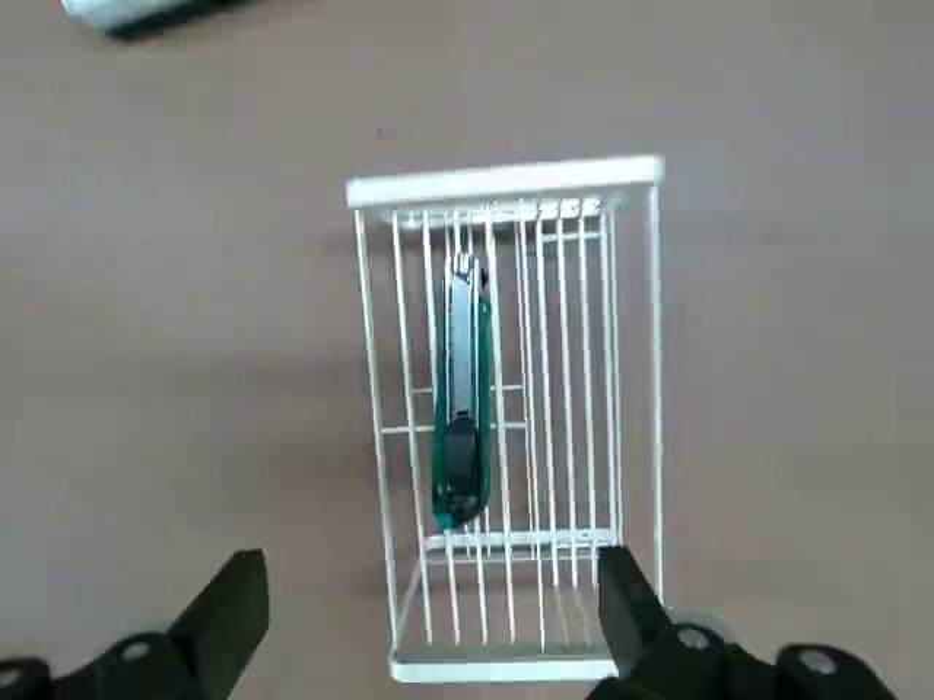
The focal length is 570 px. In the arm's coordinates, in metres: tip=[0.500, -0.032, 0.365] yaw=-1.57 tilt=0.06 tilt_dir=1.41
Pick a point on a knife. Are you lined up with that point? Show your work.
Knife: pixel (460, 401)
Where the gripper would land: (479, 394)
Error right in the image ≈ -0.013 m
Error up in the image ≈ -0.004 m
Image right, in the arm's axes = (cos(yaw), sin(yaw)) = (cos(-1.57), sin(-1.57)) = (0.001, -1.000)
Image up, in the arm's axes = (-sin(yaw), cos(yaw)) = (1.000, 0.001)
Move = error right × image right + error up × image up = -0.013 × (0.001, -1.000) + (-0.004) × (1.000, 0.001) = (-0.004, 0.013) m
Target = tip + move = (0.500, -0.032) + (-0.004, 0.013) = (0.496, -0.019) m
Length of the move = √((-0.004)² + 0.013²) = 0.014 m
Lined up (within 0.02 m)? 0.014 < 0.02, so yes
